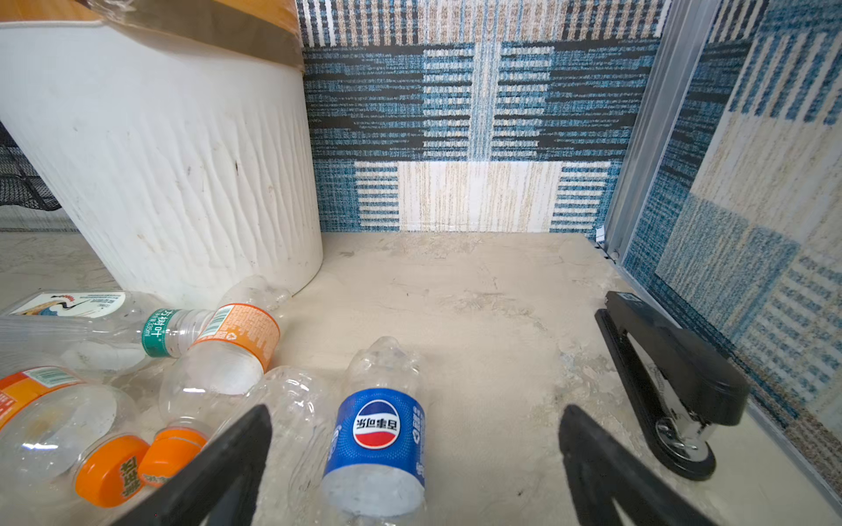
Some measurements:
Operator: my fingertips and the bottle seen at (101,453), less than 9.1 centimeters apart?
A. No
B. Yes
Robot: A.
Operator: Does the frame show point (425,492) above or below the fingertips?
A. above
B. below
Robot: B.
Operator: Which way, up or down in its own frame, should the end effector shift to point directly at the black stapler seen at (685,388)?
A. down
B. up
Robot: A.
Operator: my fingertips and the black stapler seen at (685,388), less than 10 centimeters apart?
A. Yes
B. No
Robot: B.
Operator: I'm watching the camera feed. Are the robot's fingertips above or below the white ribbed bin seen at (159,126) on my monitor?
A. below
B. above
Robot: A.
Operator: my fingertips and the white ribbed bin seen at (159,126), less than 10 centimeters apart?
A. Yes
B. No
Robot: B.
